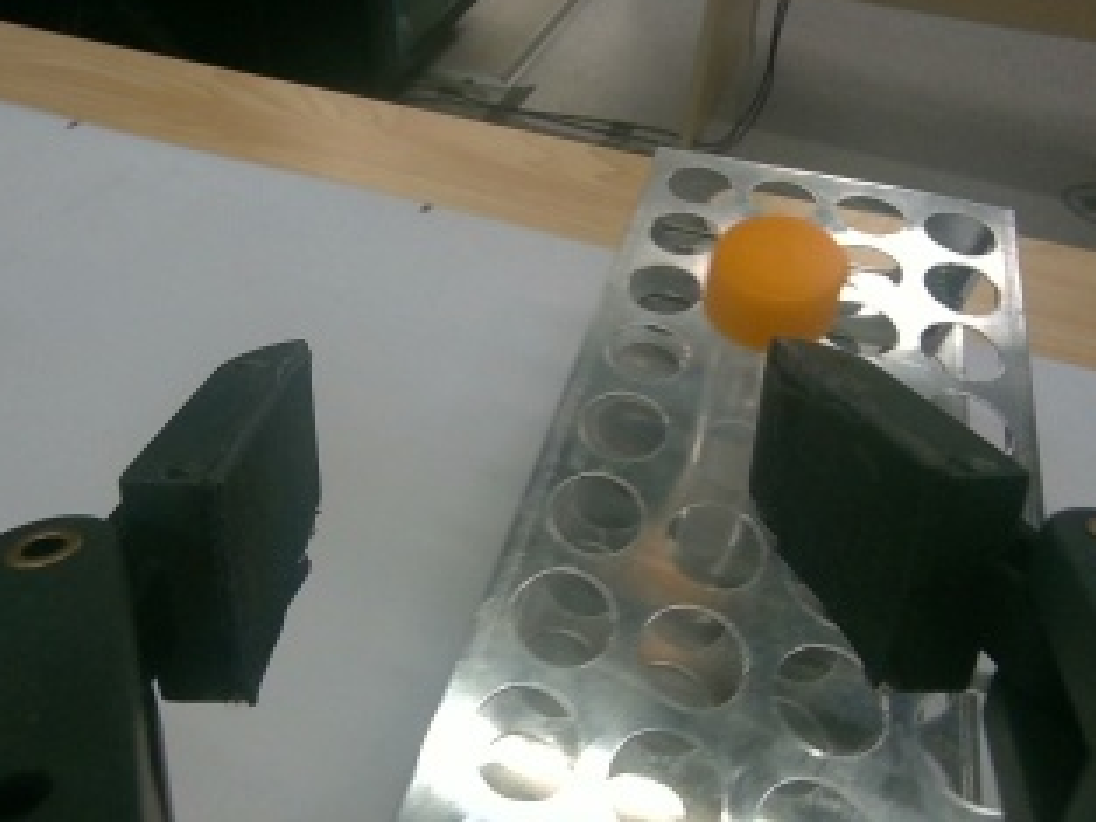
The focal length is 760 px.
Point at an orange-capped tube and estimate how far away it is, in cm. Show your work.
Location: (779, 267)
Edges: (709, 283), (842, 283)
Apparent size = 842 − 709 = 133 px
True size ≈ 1.9 cm
Distance from the camera = focal length × true size / apparent size = 760 × 1.9 / 133 = 10.9 cm
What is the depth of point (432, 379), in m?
0.273
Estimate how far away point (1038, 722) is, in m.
0.064
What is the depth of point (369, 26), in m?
1.413
